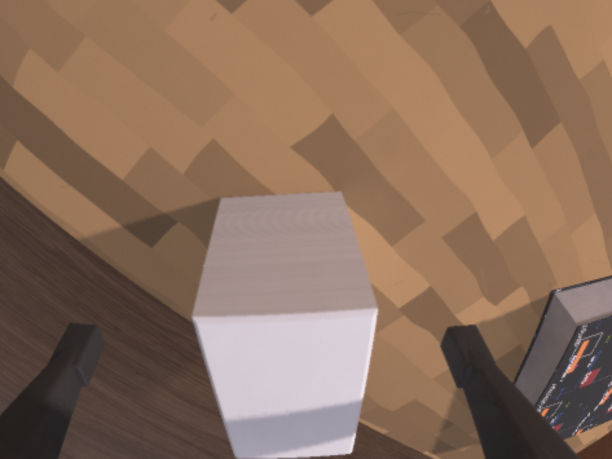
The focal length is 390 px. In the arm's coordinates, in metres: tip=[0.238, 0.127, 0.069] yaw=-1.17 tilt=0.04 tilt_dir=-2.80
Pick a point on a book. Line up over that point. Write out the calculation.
Book: pixel (606, 347)
Where the gripper would land: (273, 265)
Offset right in the image: about 0.172 m
Offset up in the image: about -0.038 m
Image right, in the arm's axes = (cos(yaw), sin(yaw)) = (cos(-1.17), sin(-1.17)) = (0.390, -0.921)
Image up, in the arm's axes = (-sin(yaw), cos(yaw)) = (0.921, 0.390)
Move = offset right * image right + offset up * image up = 0.172 * (0.390, -0.921) + (-0.038) * (0.921, 0.390) = (0.032, -0.173) m
New position = tip + move = (0.238, 0.127) + (0.032, -0.173) = (0.270, -0.046) m
Length of the move = sqrt(0.032^2 + (-0.173)^2) = 0.176 m
Lined up to begin with (within 0.02 m)? 0.176 >= 0.02, so no
